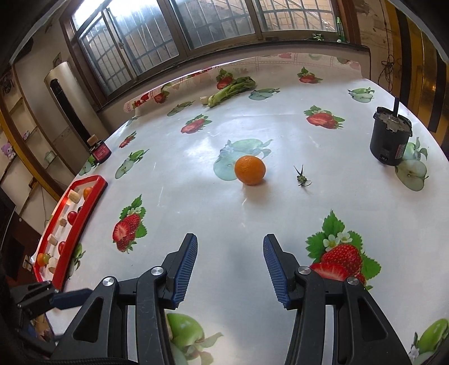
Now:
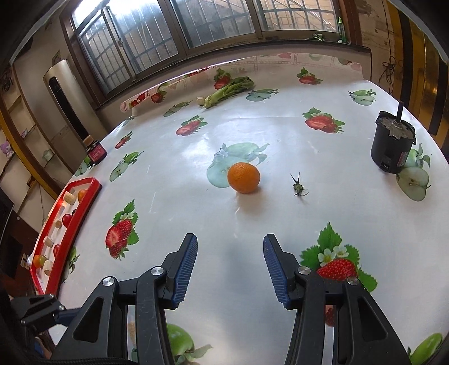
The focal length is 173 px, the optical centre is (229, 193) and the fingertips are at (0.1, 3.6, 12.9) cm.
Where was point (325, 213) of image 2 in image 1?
[328, 202]
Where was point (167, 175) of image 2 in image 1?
[174, 171]
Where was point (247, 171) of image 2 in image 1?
[253, 163]
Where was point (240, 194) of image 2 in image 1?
[246, 186]
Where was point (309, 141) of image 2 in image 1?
[310, 136]
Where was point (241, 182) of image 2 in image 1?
[248, 174]
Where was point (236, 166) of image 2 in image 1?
[243, 158]
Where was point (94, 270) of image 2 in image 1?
[101, 265]
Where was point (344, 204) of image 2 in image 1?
[346, 194]
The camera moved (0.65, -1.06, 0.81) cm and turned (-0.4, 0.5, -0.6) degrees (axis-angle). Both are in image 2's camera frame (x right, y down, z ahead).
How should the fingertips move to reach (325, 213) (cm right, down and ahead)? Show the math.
Match in image 1: (328, 202)
Lens distortion: too large to triangulate
Depth ≈ 15.4 cm
Right of the camera ≈ 9.6 cm
Down from the camera ≈ 2.0 cm
Offset = (right, down, depth) − fingertips = (9.6, 2.0, 15.4) − (0.1, 3.6, 12.9) = (9.5, -1.6, 2.5) cm
Between the fingers? no
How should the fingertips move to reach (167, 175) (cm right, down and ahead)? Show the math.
Match in image 1: (174, 171)
Lens distortion: small
Without the rotation = (174, 171) rotated by (0.4, -0.5, 0.6) degrees = (173, 169)
Parallax in x = 173 − 167 = 6 px, too small to triangulate
Depth ≈ 25.9 cm
Right of the camera ≈ -9.6 cm
Down from the camera ≈ -2.7 cm
Offset = (right, down, depth) − fingertips = (-9.6, -2.7, 25.9) − (0.1, 3.6, 12.9) = (-9.7, -6.3, 13.0) cm
Between the fingers? no
